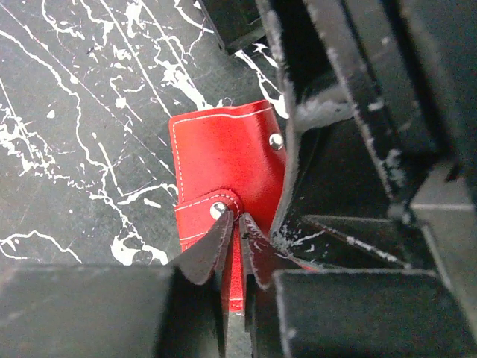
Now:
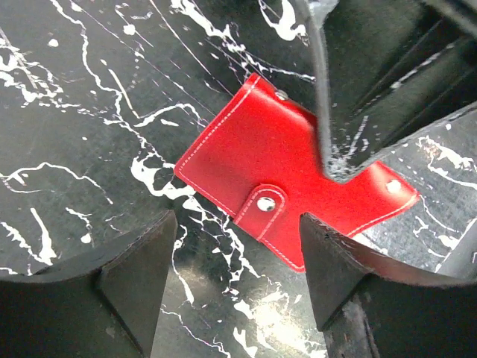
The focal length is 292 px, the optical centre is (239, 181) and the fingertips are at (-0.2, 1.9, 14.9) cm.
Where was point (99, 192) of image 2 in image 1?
[79, 266]
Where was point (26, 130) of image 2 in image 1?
[21, 198]
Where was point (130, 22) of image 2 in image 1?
[122, 95]
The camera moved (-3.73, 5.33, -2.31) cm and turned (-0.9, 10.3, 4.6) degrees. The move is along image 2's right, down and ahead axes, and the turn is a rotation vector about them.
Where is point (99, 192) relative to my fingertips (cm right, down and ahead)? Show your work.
Match in image 1: (79, 266)
Lens distortion: small
Corrected for the turn = (79, 266) rotated by (0.9, -10.3, -4.6) degrees = (12, 288)
Shift in y = 288 - 192 = 96 px
Pixels from centre = 288 - 181 = 107 px
Depth = (focal length × move down - pixels from centre × move ahead) / shift = (292 × 5.33 - 107 × (-2.31)) / 96 = (1556.36 - (-247.17)) / 96 = 1803.53 / 96 = 18.8 cm
Right of the camera = (x - centre x) × depth / focal length = (99 - 239) × 18.8 / 292 = -9.0 cm
Down from the camera = (y - centre y) × depth / focal length = (192 - 181) × 18.8 / 292 = 0.7 cm
From the fingertips = (right, down, depth) - fingertips = (-9.0, 0.7, 18.8) - (-0.2, 1.9, 14.9) = (-8.8, -1.2, 3.9) cm
Between the fingers? no
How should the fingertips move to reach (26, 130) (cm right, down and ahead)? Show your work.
Match in image 1: (21, 198)
Lens distortion: small
Corrected for the turn = (21, 198) rotated by (0.9, -10.3, -4.6) degrees = (-72, 219)
Shift in x = -72 - 26 = -98 px
Pixels from centre = -72 - 239 = -311 px
Depth = (focal length × move right - pixels from centre × move ahead) / shift = (292 × (-3.73) - (-311) × (-2.31)) / (-98) = (-1089.16 - 718.41) / (-98) = -1807.57 / (-98) = 18.4 cm
Right of the camera ≈ -13.6 cm
Down from the camera ≈ -3.3 cm
From the fingertips = (right, down, depth) - fingertips = (-13.6, -3.3, 18.4) - (-0.2, 1.9, 14.9) = (-13.4, -5.2, 3.5) cm
Between the fingers? no
